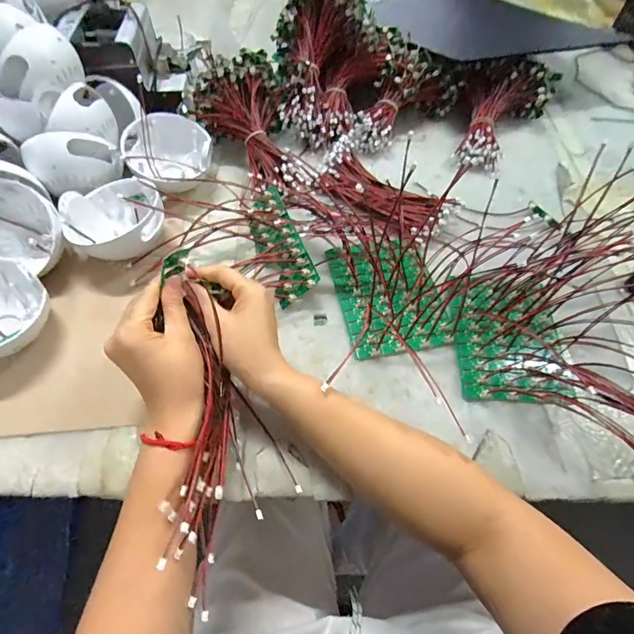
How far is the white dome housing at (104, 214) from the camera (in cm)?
50.7
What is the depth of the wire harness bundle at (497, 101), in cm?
67.8
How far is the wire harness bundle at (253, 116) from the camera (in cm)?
60.0
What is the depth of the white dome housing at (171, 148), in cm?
56.1
